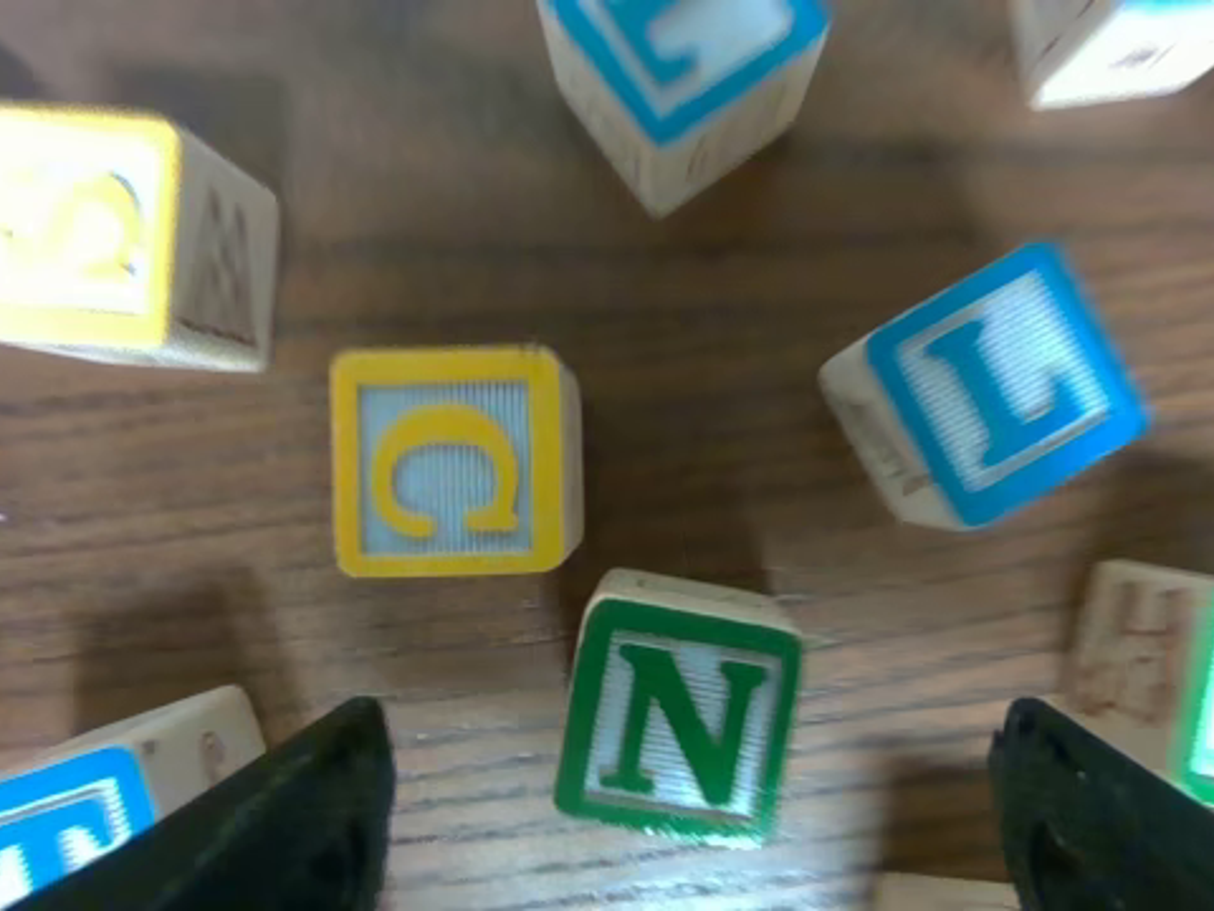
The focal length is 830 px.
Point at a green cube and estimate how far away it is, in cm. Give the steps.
Location: (689, 666)
Edges: (573, 689), (789, 730)
Apparent size = √((789 - 573)² + (730 - 689)²) = 220 px
Physical size ≈ 2.9 cm
Distance = focal length · physical size / apparent size = 830 · 2.9 / 220 = 10.9 cm
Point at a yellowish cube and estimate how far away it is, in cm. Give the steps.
Location: (104, 226)
Edges: (93, 358), (112, 113)
Apparent size = √((112 - 93)² + (358 - 113)²) = 246 px
Physical size ≈ 3.2 cm
Distance = focal length · physical size / apparent size = 830 · 3.2 / 246 = 10.8 cm
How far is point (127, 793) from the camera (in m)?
0.104
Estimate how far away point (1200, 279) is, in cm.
14.3
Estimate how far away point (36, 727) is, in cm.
13.3
